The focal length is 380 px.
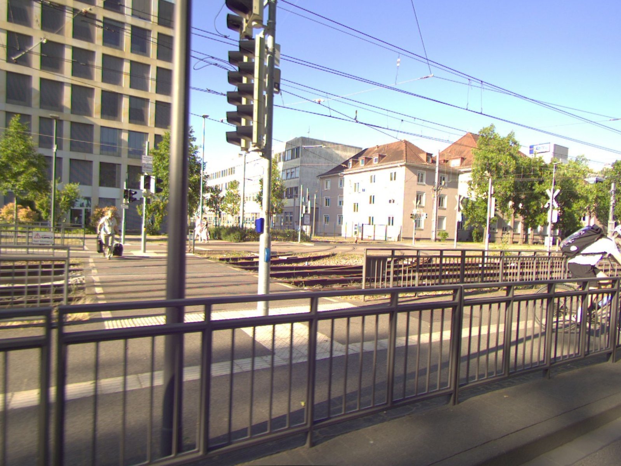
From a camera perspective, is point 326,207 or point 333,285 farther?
point 326,207

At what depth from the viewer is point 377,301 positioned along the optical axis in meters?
7.10

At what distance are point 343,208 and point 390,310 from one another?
183ft

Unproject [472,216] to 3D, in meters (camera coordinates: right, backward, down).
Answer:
(24.16, -58.24, -2.42)

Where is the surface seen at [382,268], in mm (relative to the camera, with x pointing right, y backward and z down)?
(1402, -7502, 672)

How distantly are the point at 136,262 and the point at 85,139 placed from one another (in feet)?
117

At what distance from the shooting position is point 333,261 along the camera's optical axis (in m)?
16.6

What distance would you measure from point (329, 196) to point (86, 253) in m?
53.7

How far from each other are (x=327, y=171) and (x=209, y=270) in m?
56.1

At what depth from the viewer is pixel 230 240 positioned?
25.5 metres

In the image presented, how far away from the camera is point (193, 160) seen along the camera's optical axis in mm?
28231

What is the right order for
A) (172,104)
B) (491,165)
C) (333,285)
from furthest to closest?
1. (491,165)
2. (333,285)
3. (172,104)

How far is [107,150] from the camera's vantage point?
1615 inches

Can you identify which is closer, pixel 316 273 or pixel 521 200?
pixel 316 273

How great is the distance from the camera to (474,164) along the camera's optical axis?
181 feet

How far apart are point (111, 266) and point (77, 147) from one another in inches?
1414

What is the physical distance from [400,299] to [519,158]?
199 feet

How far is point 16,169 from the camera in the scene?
22.3 metres

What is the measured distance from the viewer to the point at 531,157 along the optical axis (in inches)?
2294

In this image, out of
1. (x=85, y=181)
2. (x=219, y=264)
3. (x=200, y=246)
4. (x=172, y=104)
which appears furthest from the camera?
(x=85, y=181)

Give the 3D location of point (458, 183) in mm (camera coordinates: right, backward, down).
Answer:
(25937, -68086, -8393)

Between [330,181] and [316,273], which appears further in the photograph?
[330,181]

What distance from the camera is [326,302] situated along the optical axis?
6.78m
